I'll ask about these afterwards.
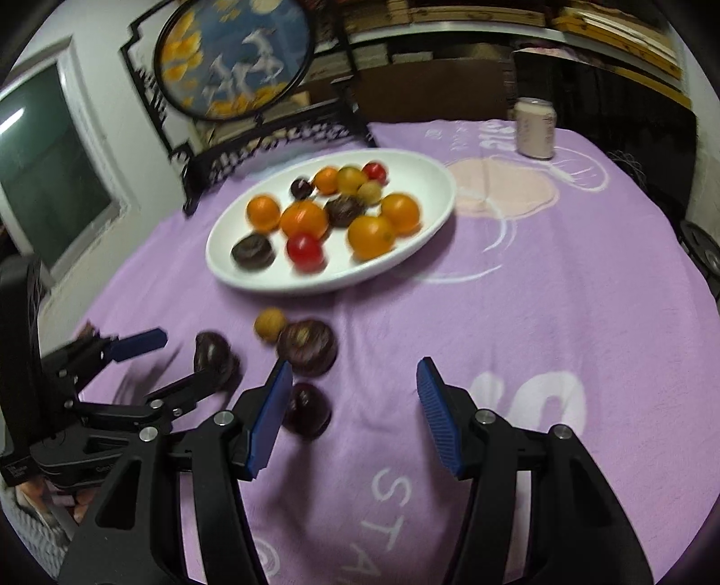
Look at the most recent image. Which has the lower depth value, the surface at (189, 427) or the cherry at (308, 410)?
The cherry at (308, 410).

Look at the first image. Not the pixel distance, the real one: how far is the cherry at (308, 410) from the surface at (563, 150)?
About 49.9 centimetres.

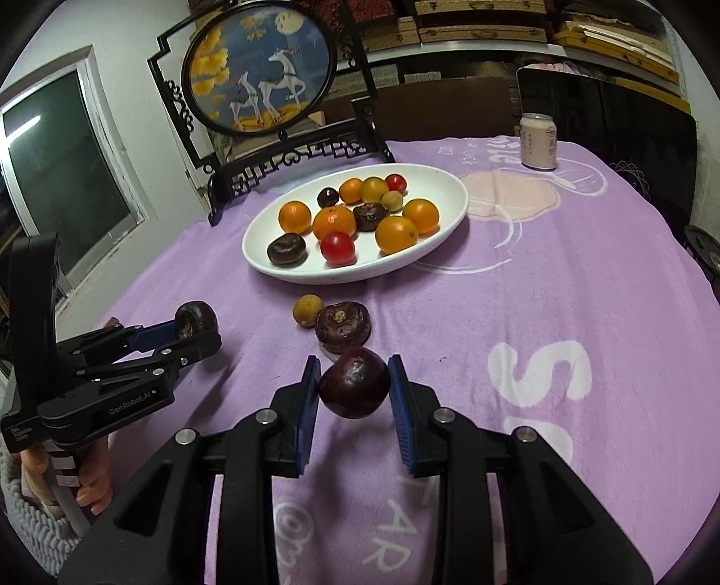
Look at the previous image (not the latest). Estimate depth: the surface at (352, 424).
About 14.1 centimetres.

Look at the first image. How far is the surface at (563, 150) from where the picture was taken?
About 31.0 centimetres.

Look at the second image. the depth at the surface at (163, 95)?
About 34.4 centimetres.

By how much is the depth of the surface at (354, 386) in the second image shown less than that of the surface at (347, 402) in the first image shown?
4.7 centimetres.

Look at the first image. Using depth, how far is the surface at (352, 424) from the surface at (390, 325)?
About 7.0 centimetres.

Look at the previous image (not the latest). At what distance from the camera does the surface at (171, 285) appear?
About 28.2 centimetres.

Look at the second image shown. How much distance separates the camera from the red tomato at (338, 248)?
About 23.9 centimetres.

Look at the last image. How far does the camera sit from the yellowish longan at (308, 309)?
About 20.8 centimetres.

